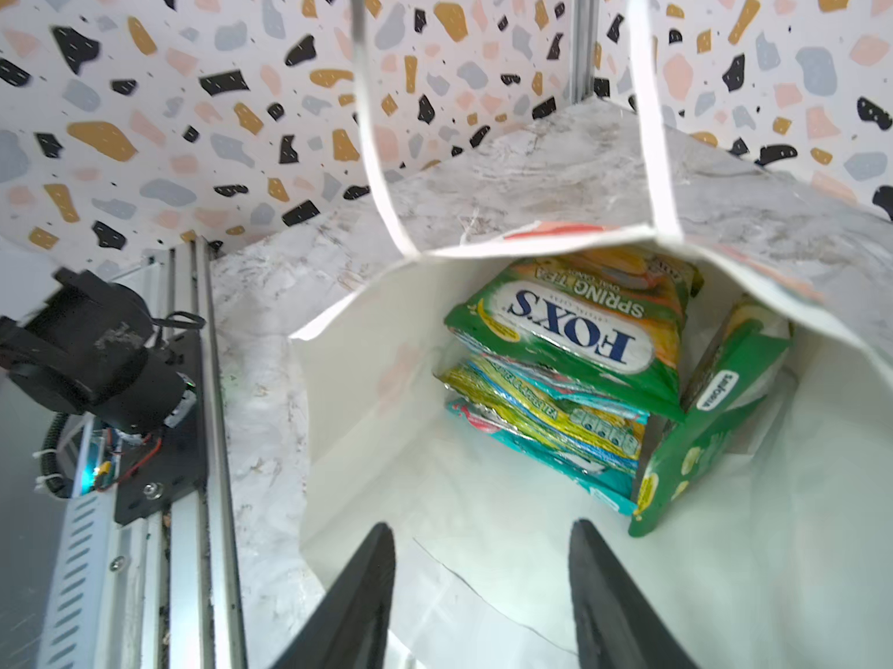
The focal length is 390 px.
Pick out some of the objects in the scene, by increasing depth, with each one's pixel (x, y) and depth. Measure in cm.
green snack packet: [740, 366]; 17.5 cm
green snack packet: [610, 321]; 24.0 cm

